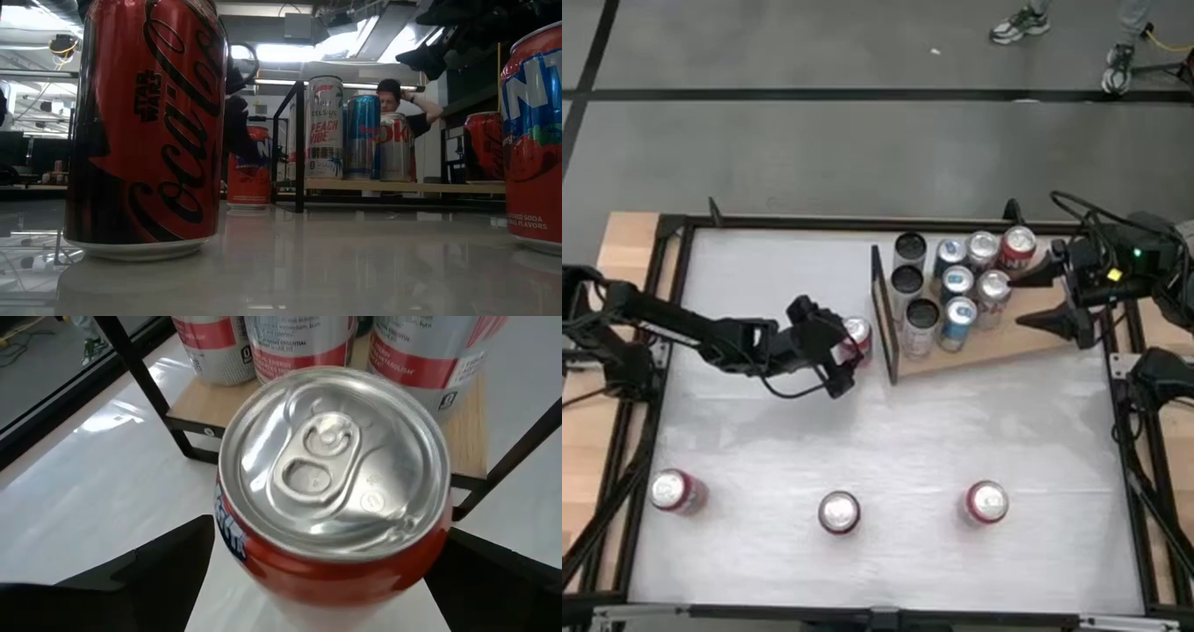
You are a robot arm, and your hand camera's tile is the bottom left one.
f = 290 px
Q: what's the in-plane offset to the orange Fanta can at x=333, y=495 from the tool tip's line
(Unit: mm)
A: right: 1 mm, up: 29 mm
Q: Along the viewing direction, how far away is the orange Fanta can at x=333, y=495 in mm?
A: about 64 mm
